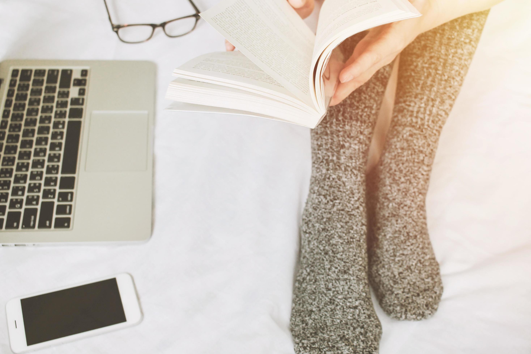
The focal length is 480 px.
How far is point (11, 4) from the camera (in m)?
0.755
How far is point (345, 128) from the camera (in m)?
0.754
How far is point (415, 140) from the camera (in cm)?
76.4
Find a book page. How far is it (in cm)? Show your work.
Pixel: (232, 71)
Endpoints: (185, 62), (294, 96)
Size in the image = √((294 - 185)² + (96 - 62)²) = 114 px
Real size ≈ 13.4 cm
Depth = focal length × real size / size in the image = 480 × 13.4 / 114 = 56.4 cm
